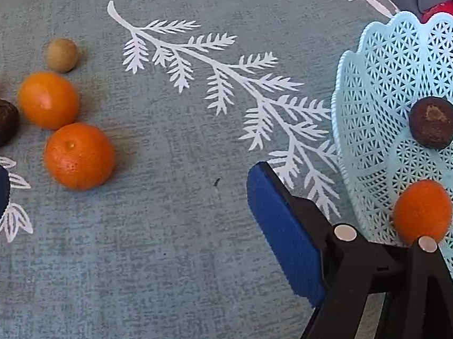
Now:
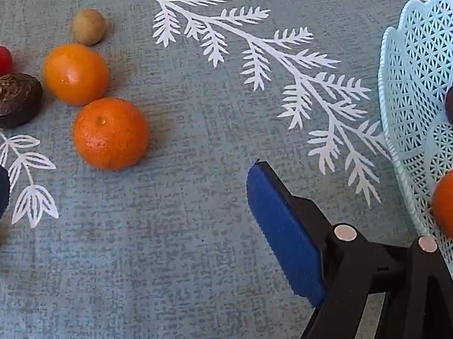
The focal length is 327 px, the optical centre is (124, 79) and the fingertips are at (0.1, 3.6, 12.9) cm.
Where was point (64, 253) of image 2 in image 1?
[38, 265]
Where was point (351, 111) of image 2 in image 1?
[312, 132]
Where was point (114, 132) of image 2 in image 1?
[82, 155]
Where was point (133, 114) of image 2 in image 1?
[100, 138]
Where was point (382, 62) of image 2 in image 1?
[338, 85]
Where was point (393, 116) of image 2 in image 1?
[351, 136]
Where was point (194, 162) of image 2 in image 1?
[158, 182]
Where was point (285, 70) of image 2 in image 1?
[248, 94]
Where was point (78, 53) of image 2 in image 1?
[51, 80]
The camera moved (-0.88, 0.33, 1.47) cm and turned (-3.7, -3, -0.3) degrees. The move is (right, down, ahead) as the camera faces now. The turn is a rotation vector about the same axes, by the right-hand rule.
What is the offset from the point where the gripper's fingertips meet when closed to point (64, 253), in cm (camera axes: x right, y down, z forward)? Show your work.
In image 1: (38, 265)
Lens distortion: too large to triangulate
Depth by eye ≈ 14.2 cm
Right of the camera ≈ -3.0 cm
Down from the camera ≈ 8.5 cm
Offset = (right, down, depth) − fingertips = (-3.0, 8.5, 14.2) − (0.1, 3.6, 12.9) = (-3.1, 4.9, 1.3) cm
Between the fingers? no
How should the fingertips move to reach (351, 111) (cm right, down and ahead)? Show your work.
In image 1: (312, 132)
Lens distortion: too large to triangulate
Depth by eye ≈ 16.6 cm
Right of the camera ≈ 14.0 cm
Down from the camera ≈ 2.0 cm
Offset = (right, down, depth) − fingertips = (14.0, 2.0, 16.6) − (0.1, 3.6, 12.9) = (13.9, -1.6, 3.7) cm
Between the fingers? no
